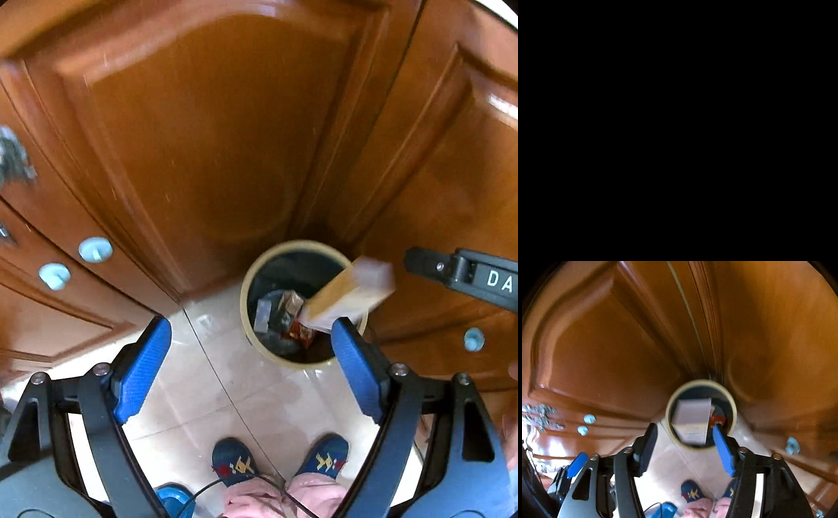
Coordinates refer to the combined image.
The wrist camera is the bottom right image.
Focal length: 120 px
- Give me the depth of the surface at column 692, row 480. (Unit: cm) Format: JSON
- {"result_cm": 52.0}
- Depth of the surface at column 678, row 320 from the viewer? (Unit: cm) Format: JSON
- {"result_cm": 21.6}
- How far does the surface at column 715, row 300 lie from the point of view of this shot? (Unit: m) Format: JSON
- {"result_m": 0.128}
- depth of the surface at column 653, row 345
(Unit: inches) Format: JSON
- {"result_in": 9.4}
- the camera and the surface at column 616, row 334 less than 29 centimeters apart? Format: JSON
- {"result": true}
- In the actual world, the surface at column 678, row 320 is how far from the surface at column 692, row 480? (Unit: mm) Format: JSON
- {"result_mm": 663}
